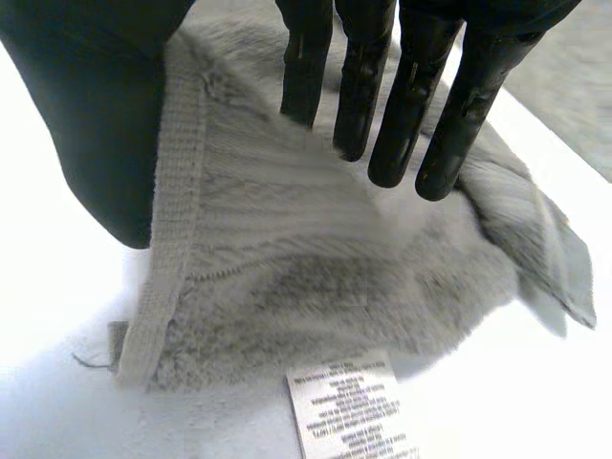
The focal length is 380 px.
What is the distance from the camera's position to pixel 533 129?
1.595ft

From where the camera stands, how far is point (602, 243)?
340 millimetres

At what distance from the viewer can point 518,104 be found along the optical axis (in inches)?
21.46

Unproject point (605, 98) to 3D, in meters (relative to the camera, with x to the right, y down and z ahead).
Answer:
(0.394, -0.167, 0.485)

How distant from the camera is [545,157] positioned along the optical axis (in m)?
0.429

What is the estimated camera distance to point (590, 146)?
50.8 cm

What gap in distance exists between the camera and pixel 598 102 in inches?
19.37

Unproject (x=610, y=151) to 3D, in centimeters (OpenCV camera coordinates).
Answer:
(40.8, -9.9, 49.4)

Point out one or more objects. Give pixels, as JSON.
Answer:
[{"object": "label", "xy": [349, 405]}]

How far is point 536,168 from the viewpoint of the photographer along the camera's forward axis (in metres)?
0.387

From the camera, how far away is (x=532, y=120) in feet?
1.708
